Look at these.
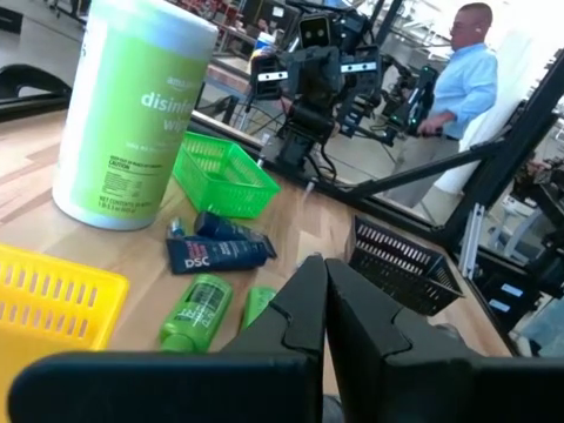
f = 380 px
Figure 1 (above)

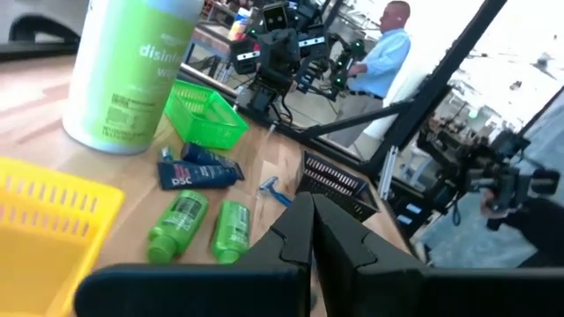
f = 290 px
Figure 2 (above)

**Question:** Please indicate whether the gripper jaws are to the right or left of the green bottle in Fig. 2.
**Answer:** right

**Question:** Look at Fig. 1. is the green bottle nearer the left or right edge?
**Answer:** left

